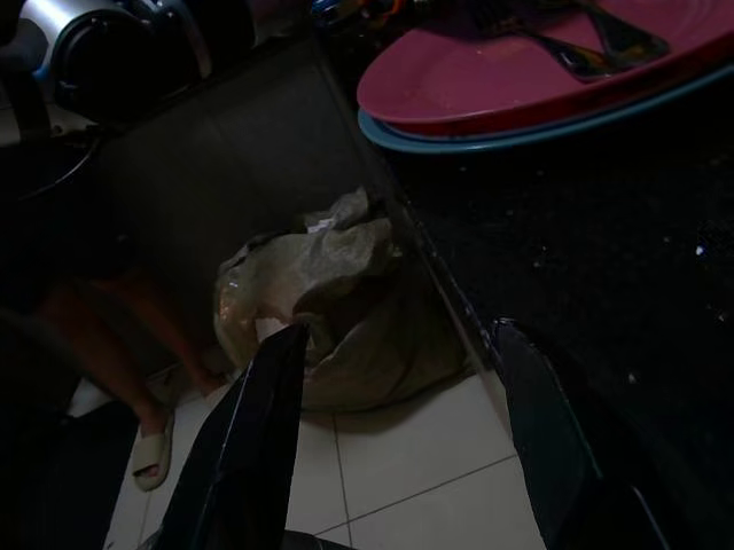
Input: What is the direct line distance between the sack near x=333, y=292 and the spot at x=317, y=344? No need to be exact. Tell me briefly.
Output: Straight line: 11 centimetres.
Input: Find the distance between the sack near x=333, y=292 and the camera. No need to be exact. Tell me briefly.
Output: Somewhere near 91 centimetres.
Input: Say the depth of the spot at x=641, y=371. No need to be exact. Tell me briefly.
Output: 11 centimetres or so.
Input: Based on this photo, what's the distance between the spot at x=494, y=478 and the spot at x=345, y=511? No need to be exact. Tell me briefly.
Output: Estimated: 32 centimetres.
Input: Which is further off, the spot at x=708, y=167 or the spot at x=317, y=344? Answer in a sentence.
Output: The spot at x=317, y=344 is the more distant one.
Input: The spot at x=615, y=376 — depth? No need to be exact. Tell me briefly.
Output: Looks like 11 centimetres.
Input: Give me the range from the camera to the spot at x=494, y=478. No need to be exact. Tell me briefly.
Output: Approximately 91 centimetres.
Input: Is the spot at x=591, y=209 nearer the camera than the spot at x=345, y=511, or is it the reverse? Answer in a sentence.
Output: That's the spot at x=591, y=209.
